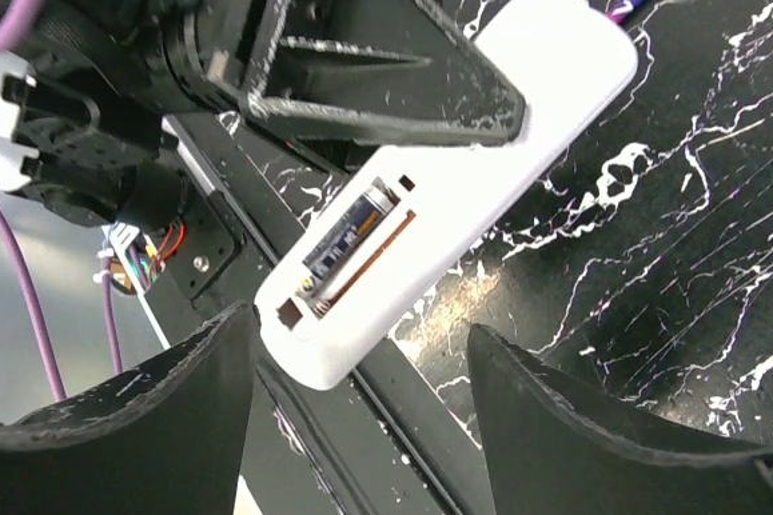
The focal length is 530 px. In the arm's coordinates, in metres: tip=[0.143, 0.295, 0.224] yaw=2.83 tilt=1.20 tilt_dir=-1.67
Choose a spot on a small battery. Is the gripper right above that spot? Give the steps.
Small battery: at (375, 204)
Where the gripper would land: (381, 345)
Offset right in the image ~ 0.005 m
Offset up in the image ~ 0.041 m
Image right, in the arm's axes = (cos(yaw), sin(yaw)) = (cos(2.83), sin(2.83)) = (-0.952, 0.307)
Image up, in the arm's axes = (-sin(yaw), cos(yaw)) = (-0.307, -0.952)
Move = offset right * image right + offset up * image up = 0.005 * (-0.952, 0.307) + 0.041 * (-0.307, -0.952) = (-0.017, -0.037) m
Target = tip + move = (0.143, 0.295) + (-0.017, -0.037) = (0.126, 0.258) m
Distance to move = sqrt((-0.017)**2 + (-0.037)**2) = 0.041 m
Lined up (within 0.02 m)? 0.041 >= 0.02, so no
